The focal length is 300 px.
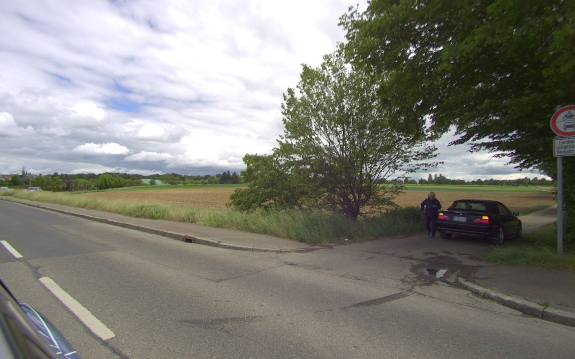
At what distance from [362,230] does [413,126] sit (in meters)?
4.20

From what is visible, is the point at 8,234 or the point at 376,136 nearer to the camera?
the point at 8,234

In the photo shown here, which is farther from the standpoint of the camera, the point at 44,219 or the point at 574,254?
the point at 44,219

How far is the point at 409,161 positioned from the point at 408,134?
14.5 feet

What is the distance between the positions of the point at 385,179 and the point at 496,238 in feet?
18.5

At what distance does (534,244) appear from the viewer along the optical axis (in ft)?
29.1

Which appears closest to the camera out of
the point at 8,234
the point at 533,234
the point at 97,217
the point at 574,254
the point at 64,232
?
the point at 574,254

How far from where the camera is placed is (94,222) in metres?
13.6

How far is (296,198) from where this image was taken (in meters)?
15.8

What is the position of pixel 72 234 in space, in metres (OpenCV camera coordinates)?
(-7.08, 1.83, 10.06)

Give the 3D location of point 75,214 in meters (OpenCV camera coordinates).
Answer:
(-11.21, 1.88, 16.13)

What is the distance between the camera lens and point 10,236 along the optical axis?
9.10 metres

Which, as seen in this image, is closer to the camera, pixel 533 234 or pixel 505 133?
pixel 505 133

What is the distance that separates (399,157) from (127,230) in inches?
501

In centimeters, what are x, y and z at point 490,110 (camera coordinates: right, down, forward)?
(527, -169, 758)

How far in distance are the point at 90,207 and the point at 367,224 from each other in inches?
719

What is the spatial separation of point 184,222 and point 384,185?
36.1 ft

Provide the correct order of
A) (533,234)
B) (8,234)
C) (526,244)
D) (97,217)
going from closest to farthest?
(526,244), (8,234), (533,234), (97,217)

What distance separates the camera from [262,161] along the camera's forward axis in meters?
16.5

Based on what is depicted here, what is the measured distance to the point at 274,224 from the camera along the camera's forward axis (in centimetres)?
974

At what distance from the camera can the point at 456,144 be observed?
10130 millimetres

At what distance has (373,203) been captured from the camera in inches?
625

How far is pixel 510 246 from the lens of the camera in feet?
28.3
